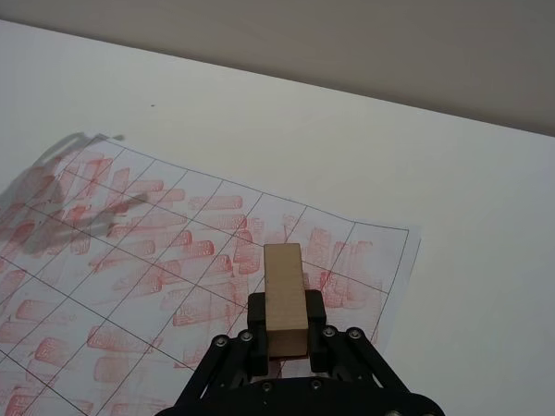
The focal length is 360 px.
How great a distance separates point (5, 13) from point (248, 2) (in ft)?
1.299

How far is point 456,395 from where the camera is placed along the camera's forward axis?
15.7 centimetres

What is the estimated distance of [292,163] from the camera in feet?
0.829

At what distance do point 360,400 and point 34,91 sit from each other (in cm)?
39.9

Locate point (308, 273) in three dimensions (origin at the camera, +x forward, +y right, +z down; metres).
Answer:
(0.200, 0.017, 0.036)

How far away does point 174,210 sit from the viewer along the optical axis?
236 mm

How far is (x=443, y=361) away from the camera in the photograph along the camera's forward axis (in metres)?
0.165

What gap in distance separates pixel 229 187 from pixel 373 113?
0.410ft

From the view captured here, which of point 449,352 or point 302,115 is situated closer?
point 449,352

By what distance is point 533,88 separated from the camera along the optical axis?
0.241m

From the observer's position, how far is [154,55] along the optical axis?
372mm

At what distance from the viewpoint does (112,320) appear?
7.56 inches

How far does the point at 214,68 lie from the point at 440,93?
20.1cm

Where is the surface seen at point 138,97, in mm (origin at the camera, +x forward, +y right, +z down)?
(325, -125, -99)

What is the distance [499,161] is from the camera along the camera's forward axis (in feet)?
0.770

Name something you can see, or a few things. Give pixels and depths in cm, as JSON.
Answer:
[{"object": "stamp", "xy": [286, 299], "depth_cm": 16.0}]

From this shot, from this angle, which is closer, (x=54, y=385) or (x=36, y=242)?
(x=54, y=385)

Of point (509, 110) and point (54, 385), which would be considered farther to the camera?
point (509, 110)
